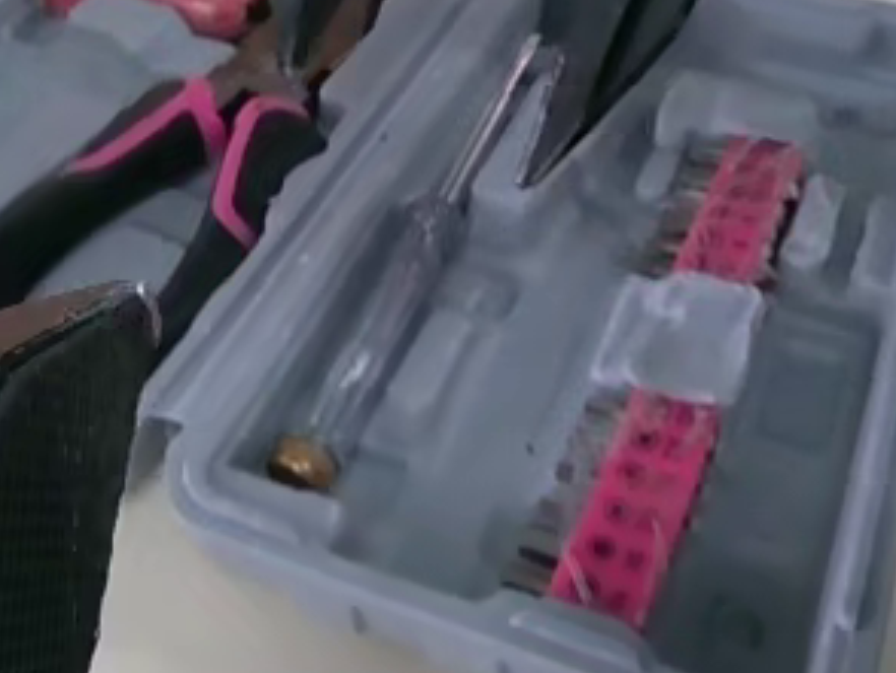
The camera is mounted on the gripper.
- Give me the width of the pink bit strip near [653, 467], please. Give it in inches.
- 0.7in
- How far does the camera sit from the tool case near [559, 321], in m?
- 0.243m
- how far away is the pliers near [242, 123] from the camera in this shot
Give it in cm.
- 27.4cm
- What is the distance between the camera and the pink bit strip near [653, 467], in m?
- 0.208m
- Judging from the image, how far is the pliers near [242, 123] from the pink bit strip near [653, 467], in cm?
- 12.4cm
